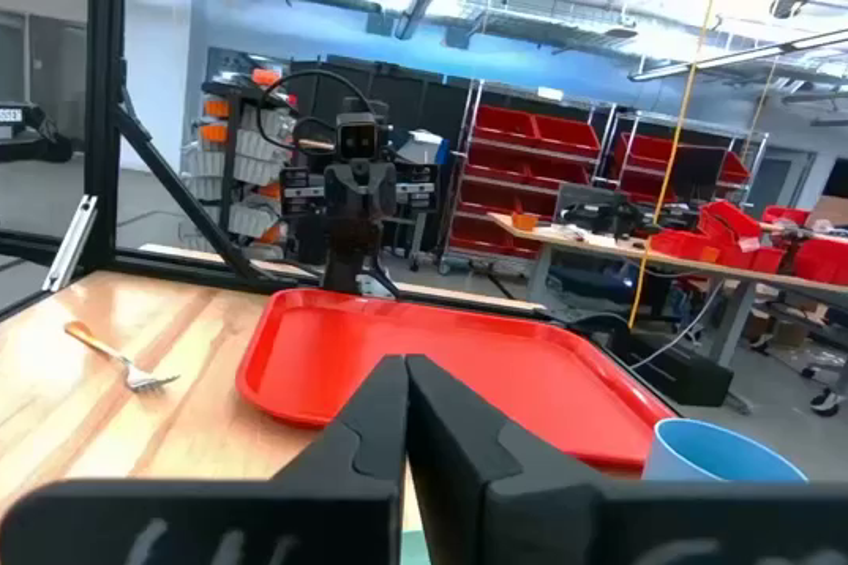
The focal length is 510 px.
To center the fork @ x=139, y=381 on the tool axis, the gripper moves 7.8 in to the left and 7.2 in down.
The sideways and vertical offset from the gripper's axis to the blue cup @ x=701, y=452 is 8.8 in to the right and 6.5 in down.
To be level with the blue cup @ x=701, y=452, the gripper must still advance 7.2 in.
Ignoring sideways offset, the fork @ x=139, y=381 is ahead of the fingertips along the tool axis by 11.8 in.
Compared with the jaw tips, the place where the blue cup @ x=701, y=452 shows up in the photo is lower.
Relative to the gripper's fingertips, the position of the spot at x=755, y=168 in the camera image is higher.
